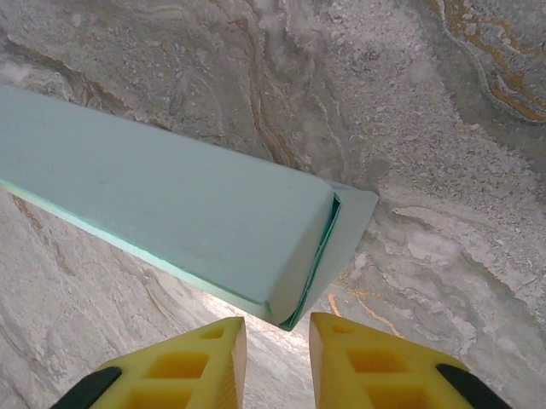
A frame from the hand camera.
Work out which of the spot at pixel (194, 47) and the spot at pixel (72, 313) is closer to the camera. I'd say the spot at pixel (194, 47).
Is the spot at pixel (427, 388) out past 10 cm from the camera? No.
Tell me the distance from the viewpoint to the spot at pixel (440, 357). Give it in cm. It's about 6.6 cm away.
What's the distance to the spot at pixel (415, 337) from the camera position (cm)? Maybe 17.7 cm.
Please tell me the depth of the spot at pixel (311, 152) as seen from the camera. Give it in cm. 19.6 cm or so.
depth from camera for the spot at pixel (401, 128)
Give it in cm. It's roughly 17.7 cm from the lens.
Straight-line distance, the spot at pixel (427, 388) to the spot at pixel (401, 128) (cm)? About 14.7 cm apart.
